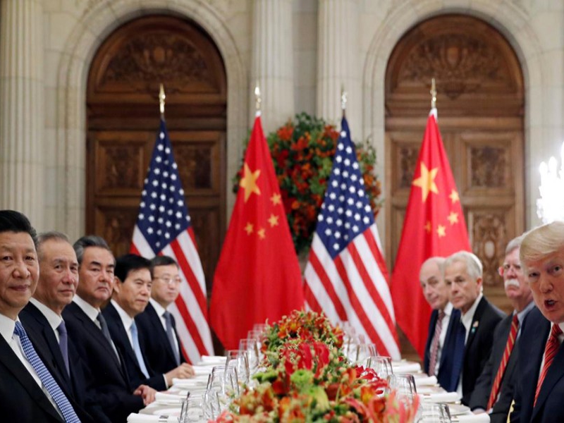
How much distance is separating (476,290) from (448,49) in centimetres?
438

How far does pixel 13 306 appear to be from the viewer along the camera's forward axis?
10.4ft

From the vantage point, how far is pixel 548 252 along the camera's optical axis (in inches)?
123

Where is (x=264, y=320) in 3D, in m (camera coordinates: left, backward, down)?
(0.16, -8.27, 1.02)

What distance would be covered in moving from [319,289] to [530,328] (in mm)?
4778

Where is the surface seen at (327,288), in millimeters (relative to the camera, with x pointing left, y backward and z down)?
(-426, -8274, 723)

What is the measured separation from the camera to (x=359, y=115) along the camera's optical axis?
9.10 m

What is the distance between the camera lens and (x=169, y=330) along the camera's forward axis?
7.01 m

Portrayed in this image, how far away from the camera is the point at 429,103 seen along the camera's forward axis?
9.60 metres

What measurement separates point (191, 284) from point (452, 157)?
321 cm

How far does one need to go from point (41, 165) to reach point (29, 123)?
44 centimetres

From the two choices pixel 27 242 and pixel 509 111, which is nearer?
pixel 27 242

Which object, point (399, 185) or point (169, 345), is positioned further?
point (399, 185)

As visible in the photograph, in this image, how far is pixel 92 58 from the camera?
9600 millimetres

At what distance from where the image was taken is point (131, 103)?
9.64 metres

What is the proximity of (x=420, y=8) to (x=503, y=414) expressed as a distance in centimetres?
591

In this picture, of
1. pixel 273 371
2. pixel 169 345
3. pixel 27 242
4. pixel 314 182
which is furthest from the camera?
pixel 314 182

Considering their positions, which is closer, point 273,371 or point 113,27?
point 273,371

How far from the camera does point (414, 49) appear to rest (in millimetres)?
9650

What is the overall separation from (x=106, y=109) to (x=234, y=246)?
2.35 meters

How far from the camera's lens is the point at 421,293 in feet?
28.0

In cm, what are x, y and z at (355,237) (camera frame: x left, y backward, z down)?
(-70, -834, 25)

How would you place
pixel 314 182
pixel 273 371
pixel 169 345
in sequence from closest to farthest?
pixel 273 371
pixel 169 345
pixel 314 182
